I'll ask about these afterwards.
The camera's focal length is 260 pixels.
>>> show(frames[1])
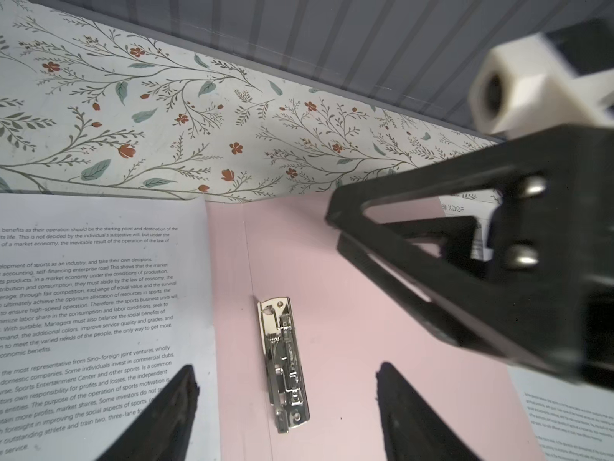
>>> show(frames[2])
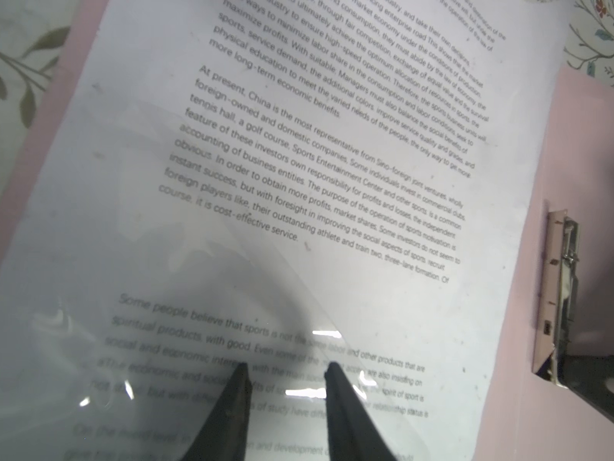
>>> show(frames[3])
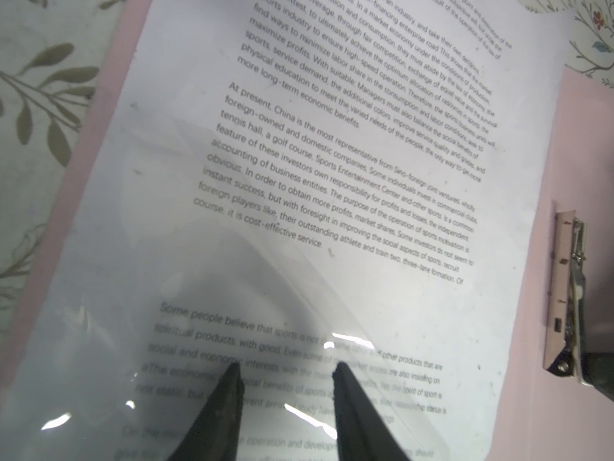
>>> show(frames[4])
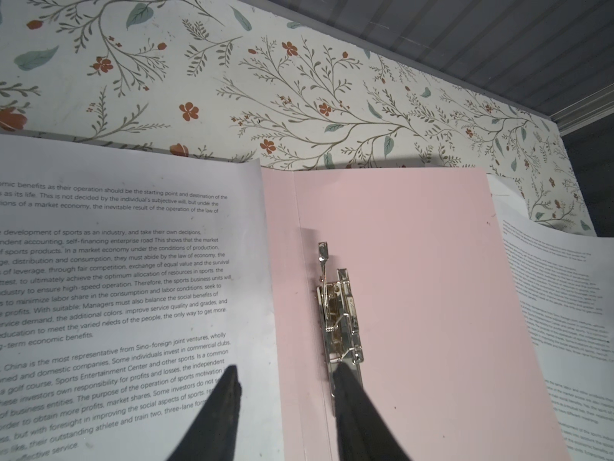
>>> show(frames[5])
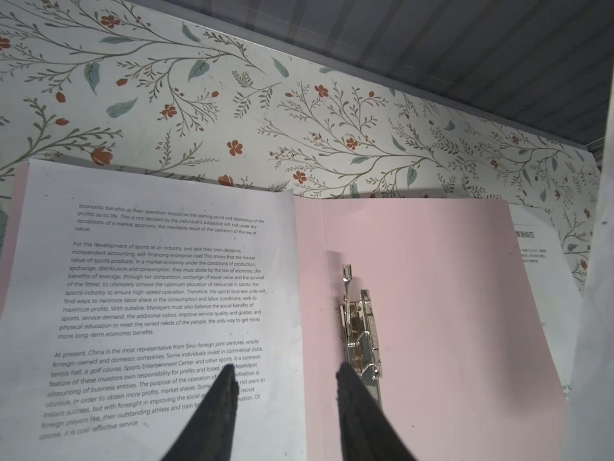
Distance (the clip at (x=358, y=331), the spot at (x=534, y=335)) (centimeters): 25
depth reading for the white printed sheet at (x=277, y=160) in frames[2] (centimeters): 11
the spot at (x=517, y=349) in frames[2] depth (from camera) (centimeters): 16
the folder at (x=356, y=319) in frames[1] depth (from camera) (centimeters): 28
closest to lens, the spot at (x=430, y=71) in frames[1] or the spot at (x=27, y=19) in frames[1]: spot at (x=27, y=19) in frames[1]
